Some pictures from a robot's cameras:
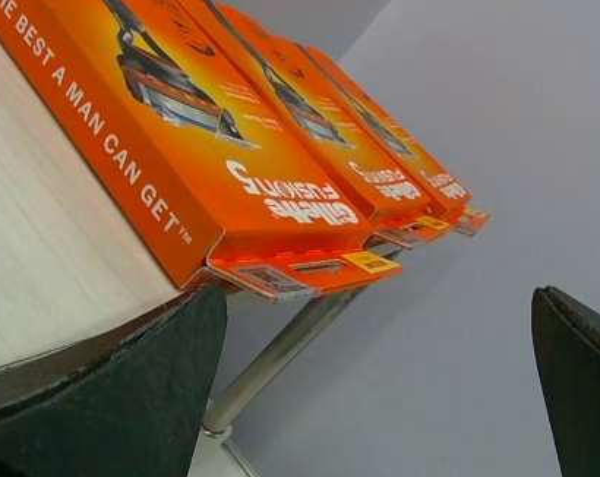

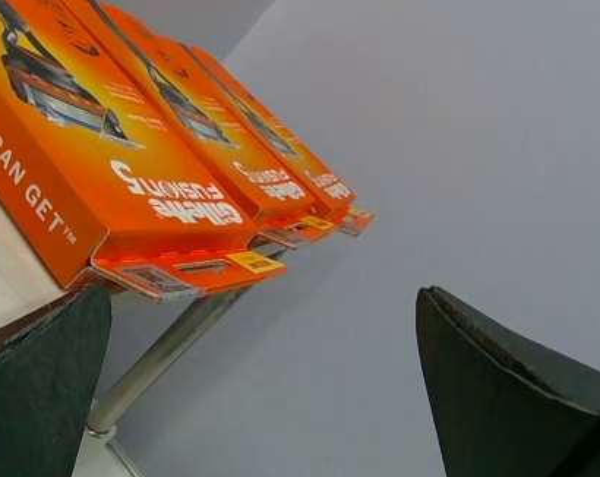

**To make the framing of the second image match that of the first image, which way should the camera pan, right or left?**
Left.

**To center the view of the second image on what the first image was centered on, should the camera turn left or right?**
Left.

